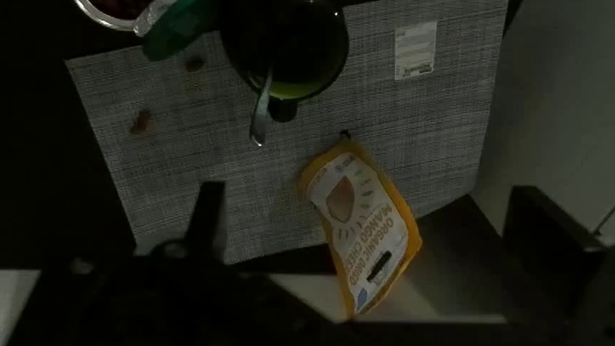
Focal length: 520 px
<question>What's the depth to the dried mango bag at pixel <365, 230>?</question>
<answer>The image puts the dried mango bag at pixel <365, 230> at a depth of 539 mm.</answer>
<question>how far is it pixel <440, 63> to the dried mango bag at pixel <365, 230></question>
<answer>The distance separating pixel <440, 63> and the dried mango bag at pixel <365, 230> is roughly 198 mm.</answer>
<question>Please tell me the depth of pixel <257, 188> as seen from the camera.</question>
<answer>The range from the camera to pixel <257, 188> is 622 mm.</answer>
<question>How far is pixel <440, 63> from me, looking through this camera?</question>
<answer>Pixel <440, 63> lies at roughly 570 mm from the camera.</answer>
